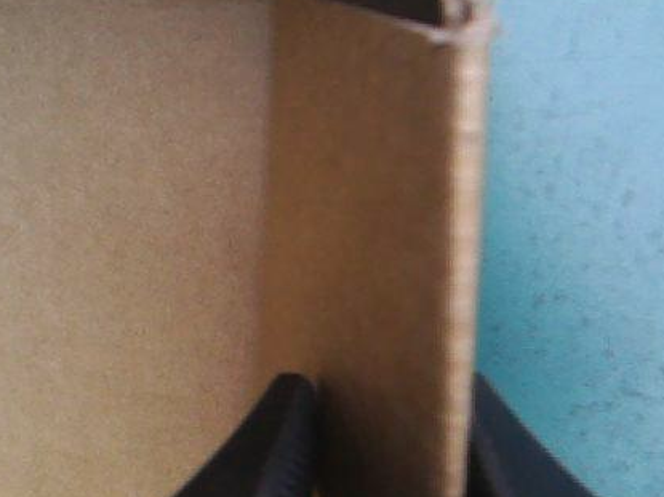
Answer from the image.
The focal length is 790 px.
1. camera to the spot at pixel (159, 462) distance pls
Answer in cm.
22.6
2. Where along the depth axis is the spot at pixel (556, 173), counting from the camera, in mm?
217
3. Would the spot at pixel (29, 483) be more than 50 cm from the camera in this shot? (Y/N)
N.
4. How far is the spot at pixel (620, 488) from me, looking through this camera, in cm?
21.5
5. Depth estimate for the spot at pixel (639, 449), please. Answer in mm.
214
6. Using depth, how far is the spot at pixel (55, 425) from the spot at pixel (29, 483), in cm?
1.8
